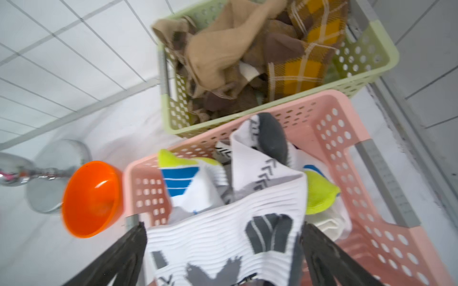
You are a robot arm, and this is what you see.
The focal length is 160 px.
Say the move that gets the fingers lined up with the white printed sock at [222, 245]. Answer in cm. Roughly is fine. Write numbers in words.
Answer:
Left by zero centimetres; down by eight centimetres
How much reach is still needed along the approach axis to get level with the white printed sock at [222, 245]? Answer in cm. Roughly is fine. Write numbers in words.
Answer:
Five centimetres
